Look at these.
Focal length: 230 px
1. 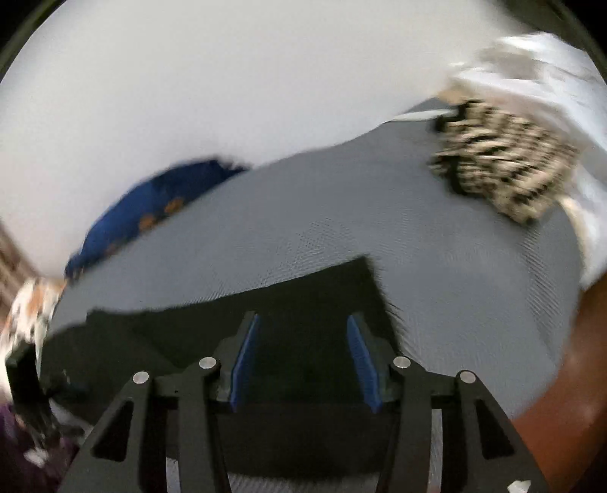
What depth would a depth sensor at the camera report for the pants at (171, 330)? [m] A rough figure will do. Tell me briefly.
It's roughly 0.25 metres from the lens.
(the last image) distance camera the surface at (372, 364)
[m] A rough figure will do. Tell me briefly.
Estimated at 0.07 metres.
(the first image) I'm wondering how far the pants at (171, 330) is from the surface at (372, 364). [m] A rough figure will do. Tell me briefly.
I get 0.26 metres.
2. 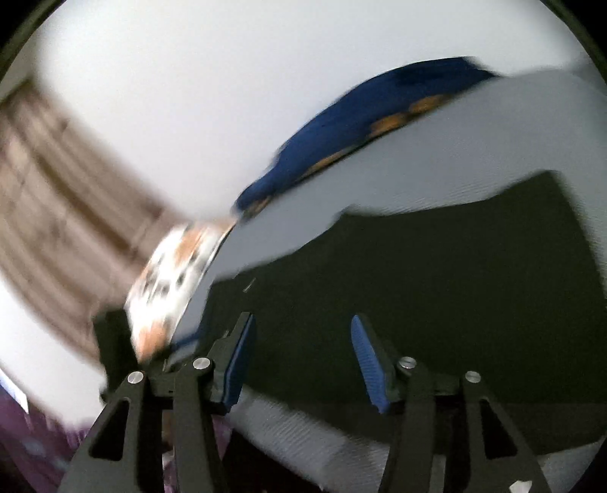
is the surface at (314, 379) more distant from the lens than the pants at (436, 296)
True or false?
True.
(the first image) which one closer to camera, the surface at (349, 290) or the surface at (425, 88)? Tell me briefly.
The surface at (349, 290) is the nearer one.
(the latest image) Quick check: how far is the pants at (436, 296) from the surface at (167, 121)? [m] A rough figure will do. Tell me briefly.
Just about 0.97 metres.
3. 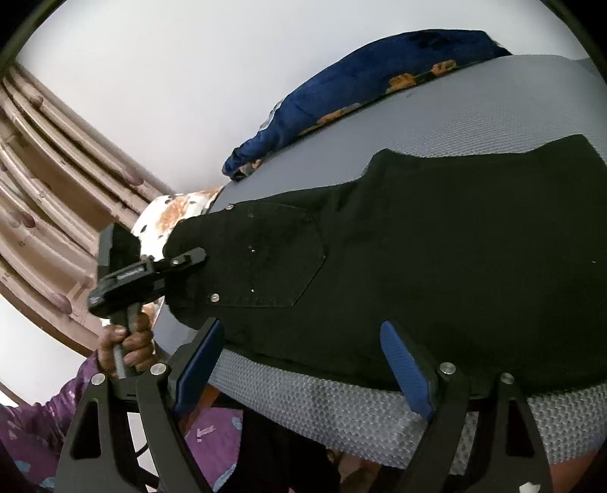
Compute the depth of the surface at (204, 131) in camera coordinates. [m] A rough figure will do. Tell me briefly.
The camera is 0.69 metres from the surface at (204, 131).
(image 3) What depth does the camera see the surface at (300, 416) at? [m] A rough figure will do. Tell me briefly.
About 0.17 metres from the camera.
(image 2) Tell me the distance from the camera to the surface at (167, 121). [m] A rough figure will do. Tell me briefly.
Roughly 0.67 metres from the viewpoint.
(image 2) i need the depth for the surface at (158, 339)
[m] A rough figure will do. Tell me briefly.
That's 0.65 metres.
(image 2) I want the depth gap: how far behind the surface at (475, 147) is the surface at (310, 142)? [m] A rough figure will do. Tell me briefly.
0.28 metres.
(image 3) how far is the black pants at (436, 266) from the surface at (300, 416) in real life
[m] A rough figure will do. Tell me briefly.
Looks like 0.17 metres.
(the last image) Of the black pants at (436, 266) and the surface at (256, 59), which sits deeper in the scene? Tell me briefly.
That would be the surface at (256, 59).
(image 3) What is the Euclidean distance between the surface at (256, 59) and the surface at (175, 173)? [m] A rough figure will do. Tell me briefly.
Best guess: 0.69 metres.
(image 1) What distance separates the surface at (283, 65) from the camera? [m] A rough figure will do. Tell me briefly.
0.39 metres from the camera.
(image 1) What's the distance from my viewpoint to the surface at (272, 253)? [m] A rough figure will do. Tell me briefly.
Approximately 0.29 metres.
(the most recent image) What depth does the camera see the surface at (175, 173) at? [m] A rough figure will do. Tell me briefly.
The surface at (175, 173) sits about 0.93 metres away.
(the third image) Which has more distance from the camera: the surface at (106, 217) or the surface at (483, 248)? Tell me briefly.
That would be the surface at (106, 217).
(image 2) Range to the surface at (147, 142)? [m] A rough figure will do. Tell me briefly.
Estimated at 0.79 metres.
